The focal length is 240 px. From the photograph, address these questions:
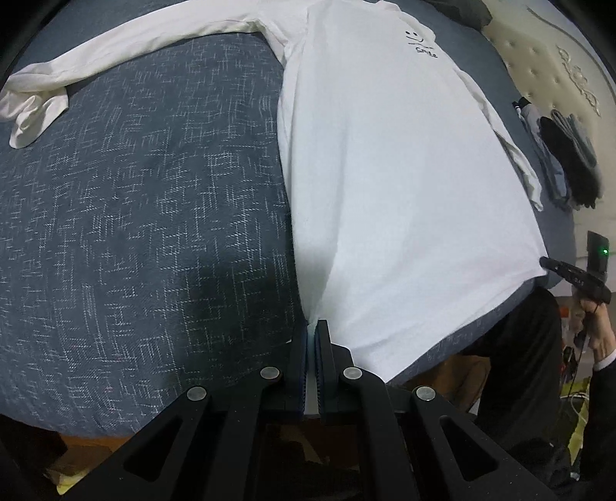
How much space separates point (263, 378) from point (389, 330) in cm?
12.5

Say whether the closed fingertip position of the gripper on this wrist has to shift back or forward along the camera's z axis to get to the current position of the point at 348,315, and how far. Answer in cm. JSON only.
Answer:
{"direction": "forward", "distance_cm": 3.1}

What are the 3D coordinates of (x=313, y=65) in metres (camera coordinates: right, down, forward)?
(0.008, -0.202, 0.185)

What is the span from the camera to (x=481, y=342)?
0.385 meters

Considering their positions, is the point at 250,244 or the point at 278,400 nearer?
the point at 278,400

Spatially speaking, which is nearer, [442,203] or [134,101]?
[134,101]

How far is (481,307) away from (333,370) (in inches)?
9.08

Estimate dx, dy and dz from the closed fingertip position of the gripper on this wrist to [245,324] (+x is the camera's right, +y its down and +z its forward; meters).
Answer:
(-0.037, 0.004, 0.011)

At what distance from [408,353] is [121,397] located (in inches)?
8.63

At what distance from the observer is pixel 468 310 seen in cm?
20.5

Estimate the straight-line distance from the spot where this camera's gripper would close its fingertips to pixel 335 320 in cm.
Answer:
3.3

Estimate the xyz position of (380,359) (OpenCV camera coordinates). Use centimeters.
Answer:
(5.6, 7.2, 16.2)

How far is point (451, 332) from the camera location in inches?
7.70

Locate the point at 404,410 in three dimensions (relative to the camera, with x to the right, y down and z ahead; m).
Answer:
(0.032, 0.047, 0.061)

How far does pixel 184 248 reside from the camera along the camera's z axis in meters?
0.135

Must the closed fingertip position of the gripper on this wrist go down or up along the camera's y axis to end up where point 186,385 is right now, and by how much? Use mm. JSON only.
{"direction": "down", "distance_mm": 43}

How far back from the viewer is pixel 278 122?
0.169 m

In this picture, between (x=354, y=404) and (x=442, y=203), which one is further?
(x=442, y=203)

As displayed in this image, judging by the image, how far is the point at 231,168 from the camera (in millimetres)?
153

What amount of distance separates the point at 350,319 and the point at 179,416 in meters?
0.129

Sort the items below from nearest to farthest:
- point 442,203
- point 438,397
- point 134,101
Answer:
point 438,397
point 134,101
point 442,203

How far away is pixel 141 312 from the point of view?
120 millimetres

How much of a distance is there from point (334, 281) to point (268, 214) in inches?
2.52

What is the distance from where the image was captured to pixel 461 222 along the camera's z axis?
21.8cm

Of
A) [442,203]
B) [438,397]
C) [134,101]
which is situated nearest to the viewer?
[438,397]

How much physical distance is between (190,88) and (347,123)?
0.143 metres

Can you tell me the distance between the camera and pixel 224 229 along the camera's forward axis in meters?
0.146
